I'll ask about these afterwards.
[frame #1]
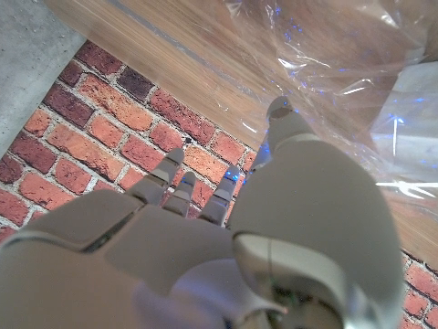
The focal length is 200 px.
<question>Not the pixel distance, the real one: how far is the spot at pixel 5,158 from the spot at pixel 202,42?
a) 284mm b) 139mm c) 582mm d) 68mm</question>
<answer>c) 582mm</answer>
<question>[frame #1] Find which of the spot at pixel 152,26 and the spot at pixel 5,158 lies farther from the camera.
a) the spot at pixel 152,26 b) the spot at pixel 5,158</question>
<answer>b) the spot at pixel 5,158</answer>
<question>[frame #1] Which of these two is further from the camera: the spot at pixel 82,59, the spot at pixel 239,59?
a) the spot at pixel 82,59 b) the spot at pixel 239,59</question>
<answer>a) the spot at pixel 82,59</answer>
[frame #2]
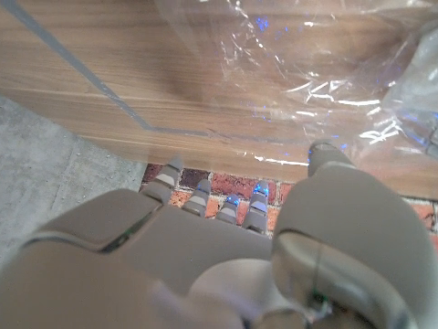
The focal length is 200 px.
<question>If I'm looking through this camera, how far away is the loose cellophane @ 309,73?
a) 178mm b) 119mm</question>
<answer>a) 178mm</answer>
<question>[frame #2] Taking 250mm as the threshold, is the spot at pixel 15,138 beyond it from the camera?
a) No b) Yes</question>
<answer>b) Yes</answer>
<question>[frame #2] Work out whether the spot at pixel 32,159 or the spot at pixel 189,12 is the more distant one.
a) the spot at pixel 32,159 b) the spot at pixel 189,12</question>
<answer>a) the spot at pixel 32,159</answer>
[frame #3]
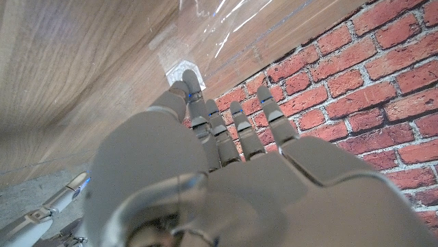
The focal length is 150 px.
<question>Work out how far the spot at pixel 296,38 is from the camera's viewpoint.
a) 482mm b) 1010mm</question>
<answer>a) 482mm</answer>
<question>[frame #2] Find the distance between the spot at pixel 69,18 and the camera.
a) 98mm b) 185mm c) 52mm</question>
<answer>b) 185mm</answer>
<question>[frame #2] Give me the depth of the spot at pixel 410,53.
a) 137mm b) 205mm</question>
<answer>a) 137mm</answer>
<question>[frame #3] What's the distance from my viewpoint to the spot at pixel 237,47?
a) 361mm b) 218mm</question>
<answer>a) 361mm</answer>
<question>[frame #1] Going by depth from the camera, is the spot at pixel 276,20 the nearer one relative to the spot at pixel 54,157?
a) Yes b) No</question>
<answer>a) Yes</answer>
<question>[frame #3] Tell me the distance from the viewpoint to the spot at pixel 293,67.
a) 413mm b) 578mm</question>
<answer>b) 578mm</answer>
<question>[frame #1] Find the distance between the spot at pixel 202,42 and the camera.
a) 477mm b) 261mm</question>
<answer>b) 261mm</answer>
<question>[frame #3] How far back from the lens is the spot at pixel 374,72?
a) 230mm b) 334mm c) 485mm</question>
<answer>c) 485mm</answer>
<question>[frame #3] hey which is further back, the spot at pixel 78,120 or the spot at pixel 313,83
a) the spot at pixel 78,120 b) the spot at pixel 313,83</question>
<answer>b) the spot at pixel 313,83</answer>
